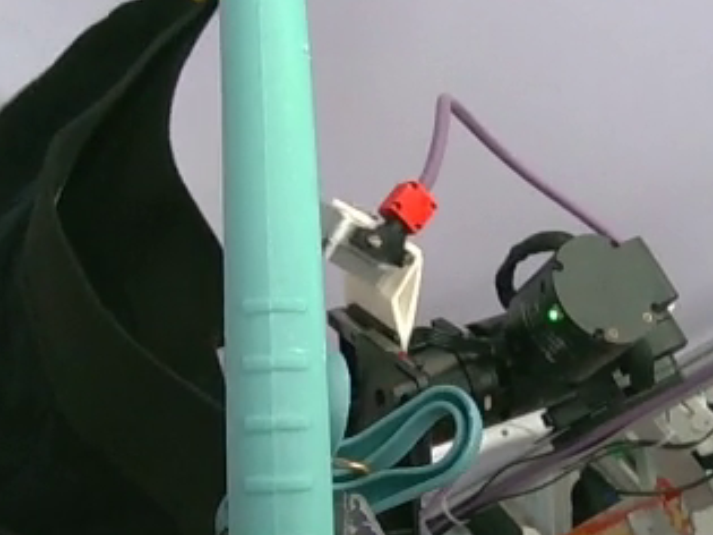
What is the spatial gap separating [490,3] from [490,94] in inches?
3.01

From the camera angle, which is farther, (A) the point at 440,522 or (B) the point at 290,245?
(A) the point at 440,522

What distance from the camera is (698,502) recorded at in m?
1.100

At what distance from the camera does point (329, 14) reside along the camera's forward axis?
2.580ft

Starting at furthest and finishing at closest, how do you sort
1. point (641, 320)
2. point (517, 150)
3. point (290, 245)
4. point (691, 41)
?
point (517, 150) > point (691, 41) > point (641, 320) > point (290, 245)

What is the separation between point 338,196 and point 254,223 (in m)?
0.774

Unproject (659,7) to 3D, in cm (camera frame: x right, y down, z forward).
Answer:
(24.8, -21.0, 74.0)

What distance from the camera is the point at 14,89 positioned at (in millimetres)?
878

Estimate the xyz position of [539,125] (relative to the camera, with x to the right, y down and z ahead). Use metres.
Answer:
(0.163, -0.125, 0.802)

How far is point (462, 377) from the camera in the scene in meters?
0.442

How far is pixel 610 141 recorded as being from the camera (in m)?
0.799

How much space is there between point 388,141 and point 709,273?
33.0 centimetres

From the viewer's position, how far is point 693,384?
0.865m

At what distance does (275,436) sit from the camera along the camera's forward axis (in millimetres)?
86

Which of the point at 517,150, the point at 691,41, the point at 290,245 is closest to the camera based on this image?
the point at 290,245

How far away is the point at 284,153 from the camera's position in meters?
0.095

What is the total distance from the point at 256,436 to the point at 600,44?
2.417 feet

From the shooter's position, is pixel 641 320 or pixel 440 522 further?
pixel 440 522

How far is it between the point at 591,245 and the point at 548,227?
433 mm

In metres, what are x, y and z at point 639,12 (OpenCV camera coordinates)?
(0.232, -0.208, 0.745)

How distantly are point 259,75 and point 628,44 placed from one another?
2.361 ft

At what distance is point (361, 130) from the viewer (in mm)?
832

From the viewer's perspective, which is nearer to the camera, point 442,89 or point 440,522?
point 442,89
